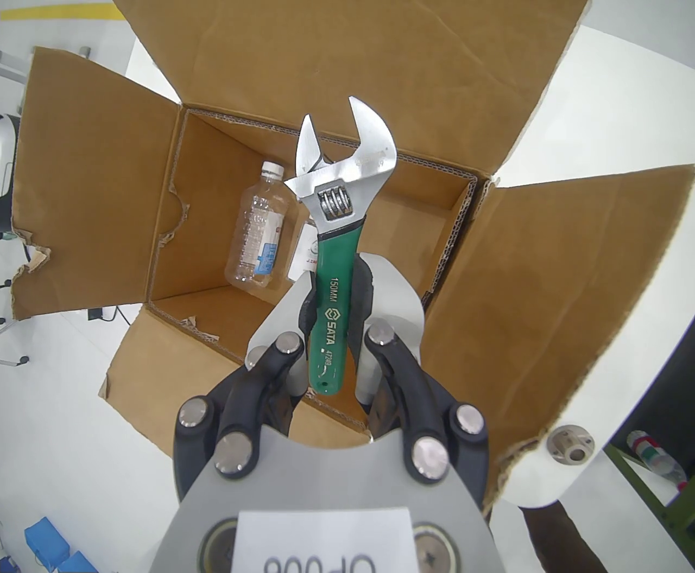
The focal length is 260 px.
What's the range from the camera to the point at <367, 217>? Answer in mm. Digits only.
362
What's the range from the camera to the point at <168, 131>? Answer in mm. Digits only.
257
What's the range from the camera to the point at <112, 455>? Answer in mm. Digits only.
1654
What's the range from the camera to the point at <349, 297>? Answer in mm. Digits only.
124
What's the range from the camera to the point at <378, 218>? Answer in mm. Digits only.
358
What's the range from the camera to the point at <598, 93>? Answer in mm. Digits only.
259
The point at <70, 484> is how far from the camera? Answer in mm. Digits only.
1847
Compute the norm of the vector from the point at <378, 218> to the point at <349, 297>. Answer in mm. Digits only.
257
